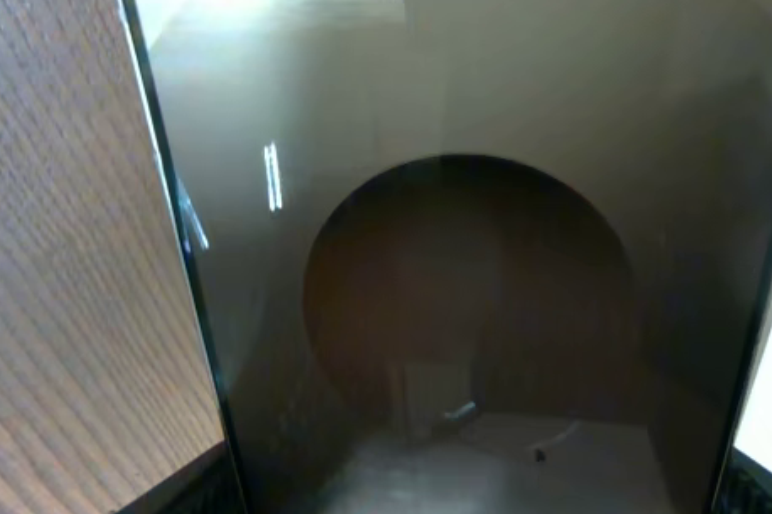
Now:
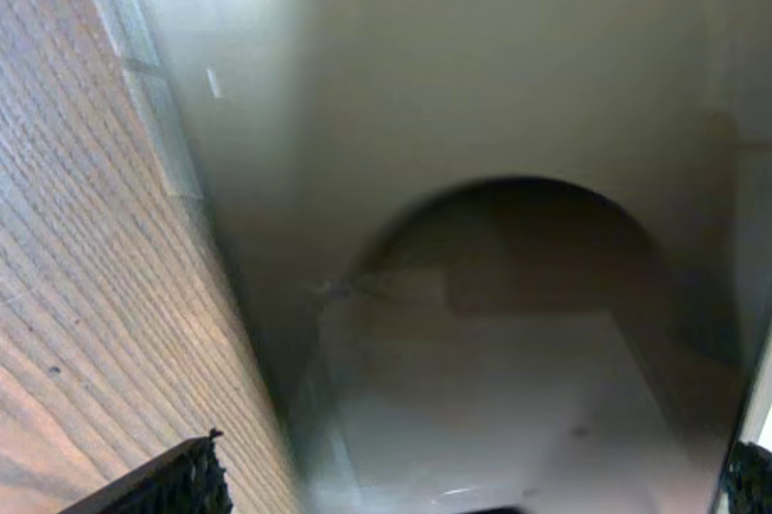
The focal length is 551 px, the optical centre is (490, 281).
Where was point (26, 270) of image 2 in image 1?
[105, 441]
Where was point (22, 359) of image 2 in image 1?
[88, 508]
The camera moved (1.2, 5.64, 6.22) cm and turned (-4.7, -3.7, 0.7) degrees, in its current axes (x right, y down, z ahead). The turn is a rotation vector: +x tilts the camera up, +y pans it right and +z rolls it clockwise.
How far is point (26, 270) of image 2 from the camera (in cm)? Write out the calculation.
In image 1: (105, 441)
Lens distortion: small
With the camera's turn undone = (105, 441) rotated by (4.7, 3.7, -0.7) degrees = (164, 392)
Disparity in x = 164 - 26 = 138 px
Pixels from centre = 164 - 490 = -326 px
Depth = (focal length * move right - pixels from centre * move ahead) / disparity = (551 * 1.2 - (-326) * 6.22) / 138 = (661.2 - (-2027.72)) / 138 = 2688.92 / 138 = 19.5 cm
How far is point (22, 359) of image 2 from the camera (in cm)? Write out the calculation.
In image 1: (88, 508)
Lens distortion: small
With the camera's turn undone = (88, 508) rotated by (4.7, 3.7, -0.7) degrees = (153, 453)
Disparity in x = 153 - 22 = 131 px
Pixels from centre = 153 - 490 = -337 px
Depth = (focal length * move right - pixels from centre * move ahead) / disparity = (551 * 1.2 - (-337) * 6.22) / 131 = (661.2 - (-2096.14)) / 131 = 2757.34 / 131 = 21.0 cm
